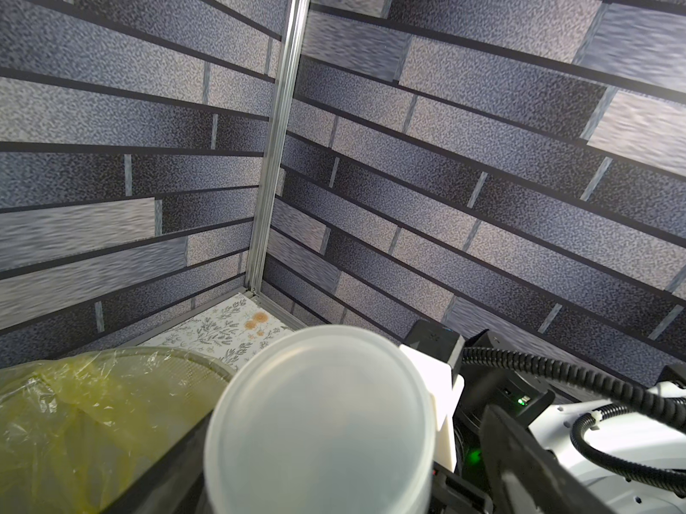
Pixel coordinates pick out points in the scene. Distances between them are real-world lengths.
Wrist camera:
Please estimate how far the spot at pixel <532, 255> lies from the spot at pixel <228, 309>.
74.2 cm
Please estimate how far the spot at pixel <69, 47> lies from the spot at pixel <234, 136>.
30.6 cm
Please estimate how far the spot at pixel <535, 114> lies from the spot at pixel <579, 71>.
7.7 cm
